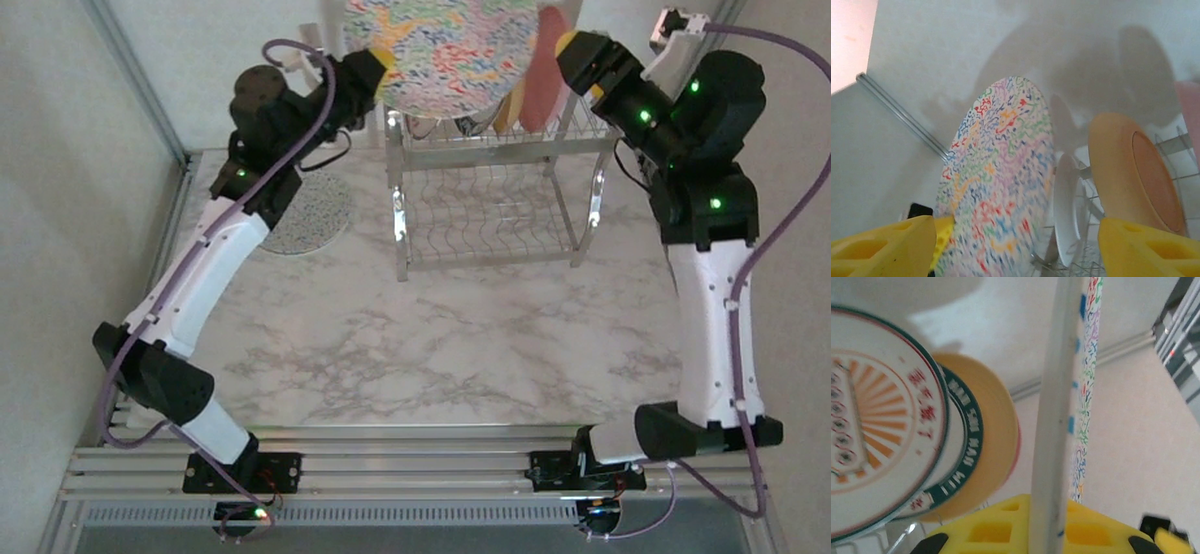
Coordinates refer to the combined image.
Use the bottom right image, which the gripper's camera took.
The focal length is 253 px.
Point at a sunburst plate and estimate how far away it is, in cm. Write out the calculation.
Position in the image: (869, 425)
Endpoints: (889, 324), (889, 520)
Size in pixels = 520 - 324 = 196 px
Real size: about 15.5 cm
Distance = focal length * real size / size in pixels = 253 * 15.5 / 196 = 20.0 cm
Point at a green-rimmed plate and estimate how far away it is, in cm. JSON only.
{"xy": [960, 450], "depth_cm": 28.5}
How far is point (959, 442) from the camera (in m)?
0.287
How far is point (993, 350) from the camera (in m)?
0.564
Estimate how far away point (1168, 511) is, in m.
0.660
